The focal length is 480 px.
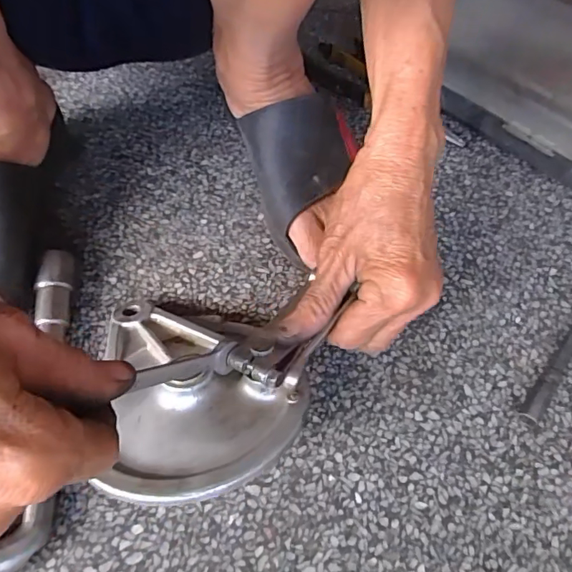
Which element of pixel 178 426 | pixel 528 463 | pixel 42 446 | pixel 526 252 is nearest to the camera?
pixel 42 446

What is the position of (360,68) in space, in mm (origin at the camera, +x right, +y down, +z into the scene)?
(80, -226, 503)

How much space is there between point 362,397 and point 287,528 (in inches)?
3.72

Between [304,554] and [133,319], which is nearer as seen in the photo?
[304,554]

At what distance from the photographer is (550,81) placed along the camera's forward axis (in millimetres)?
391

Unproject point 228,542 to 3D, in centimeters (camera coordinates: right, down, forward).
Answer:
(-3.3, 14.9, 27.2)

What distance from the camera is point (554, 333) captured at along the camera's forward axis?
1.113 ft

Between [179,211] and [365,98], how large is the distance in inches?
8.45

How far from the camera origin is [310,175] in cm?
35.5

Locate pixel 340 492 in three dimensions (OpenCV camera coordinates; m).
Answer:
(0.034, 0.127, 0.285)

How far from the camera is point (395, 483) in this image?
287mm

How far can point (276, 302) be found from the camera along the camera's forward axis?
1.175 ft

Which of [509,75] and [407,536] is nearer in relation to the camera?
[407,536]

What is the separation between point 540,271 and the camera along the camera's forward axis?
37.0 cm

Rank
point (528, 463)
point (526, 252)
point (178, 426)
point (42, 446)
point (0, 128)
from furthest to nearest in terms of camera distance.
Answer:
point (526, 252) → point (0, 128) → point (528, 463) → point (178, 426) → point (42, 446)

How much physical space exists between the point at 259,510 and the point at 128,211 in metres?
0.262

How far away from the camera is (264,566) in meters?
0.265

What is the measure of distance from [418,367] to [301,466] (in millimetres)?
107

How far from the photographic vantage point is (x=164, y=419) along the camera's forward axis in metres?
0.255

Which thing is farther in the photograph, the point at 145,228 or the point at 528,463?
the point at 145,228

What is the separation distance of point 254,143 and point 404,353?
19.1 cm

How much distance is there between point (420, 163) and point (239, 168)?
21.6 centimetres

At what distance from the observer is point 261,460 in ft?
0.773
